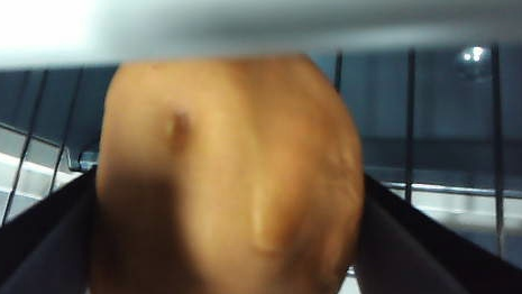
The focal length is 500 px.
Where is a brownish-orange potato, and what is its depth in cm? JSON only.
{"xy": [229, 181], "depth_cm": 9.0}
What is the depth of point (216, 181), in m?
0.09
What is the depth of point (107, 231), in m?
0.10
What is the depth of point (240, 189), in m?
0.09
